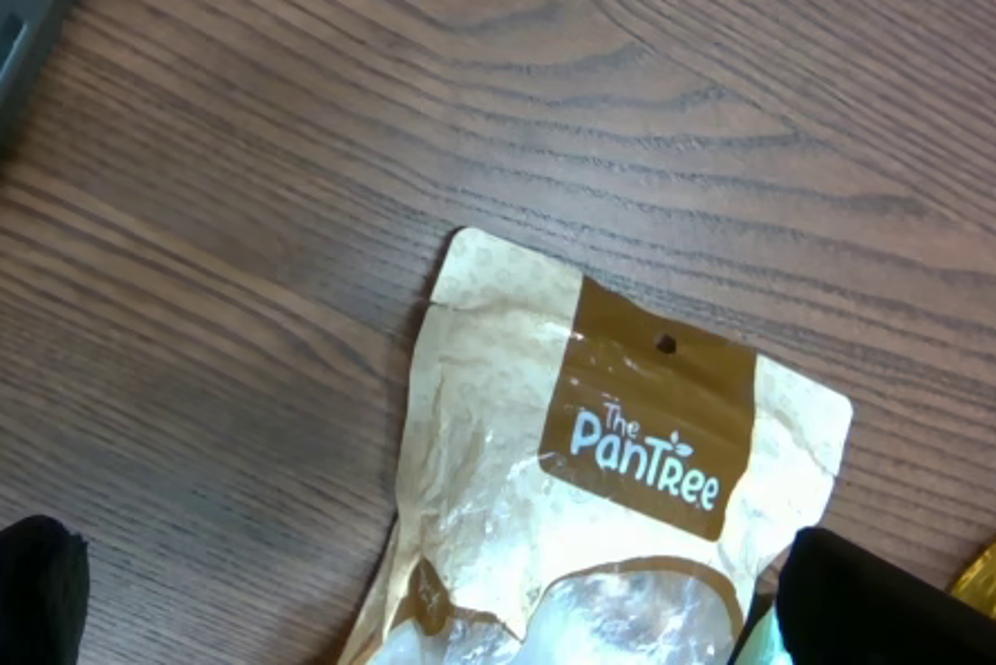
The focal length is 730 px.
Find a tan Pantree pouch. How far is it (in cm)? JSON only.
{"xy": [623, 448], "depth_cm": 21.4}
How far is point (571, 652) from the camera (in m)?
0.219
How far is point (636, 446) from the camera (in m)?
0.215
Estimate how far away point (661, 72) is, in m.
0.238
